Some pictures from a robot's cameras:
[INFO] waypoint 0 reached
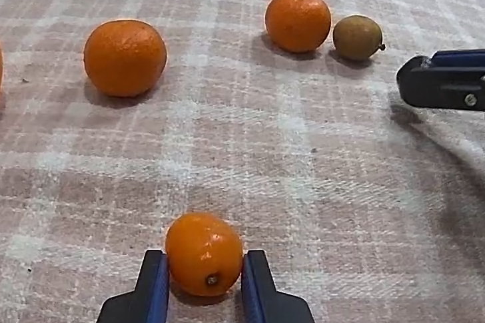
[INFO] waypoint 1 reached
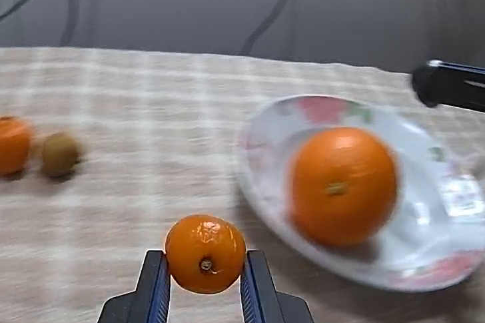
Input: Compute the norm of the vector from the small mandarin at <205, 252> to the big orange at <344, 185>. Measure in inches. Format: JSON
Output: {"value_in": 4}
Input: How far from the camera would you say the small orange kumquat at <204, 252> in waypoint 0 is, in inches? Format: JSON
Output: {"value_in": 4}
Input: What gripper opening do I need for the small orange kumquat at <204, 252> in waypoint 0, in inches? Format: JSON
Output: {"value_in": 1}
